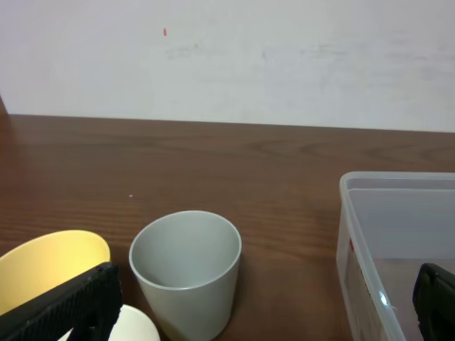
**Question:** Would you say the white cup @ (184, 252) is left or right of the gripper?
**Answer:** To line up with the white cup @ (184, 252), the gripper must shift left.

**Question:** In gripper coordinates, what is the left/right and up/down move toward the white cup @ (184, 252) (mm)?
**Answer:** Aligning the claw with the white cup @ (184, 252) in gripper coordinates takes 70 mm left and 108 mm down.

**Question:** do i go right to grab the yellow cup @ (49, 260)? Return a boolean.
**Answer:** false

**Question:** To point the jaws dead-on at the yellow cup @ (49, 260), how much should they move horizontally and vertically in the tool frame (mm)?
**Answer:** The sideways and vertical offset from the gripper's axis to the yellow cup @ (49, 260) is 161 mm left and 88 mm down.

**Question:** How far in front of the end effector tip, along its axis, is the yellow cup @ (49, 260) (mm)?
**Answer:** Counting only the direction the gripper points, the yellow cup @ (49, 260) is ahead of the jaw tips by 104 mm.

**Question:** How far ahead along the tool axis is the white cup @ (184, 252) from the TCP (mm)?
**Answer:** The forward offset of the white cup @ (184, 252) from the gripper's fingertips along the gripper's pointing direction is 136 mm.

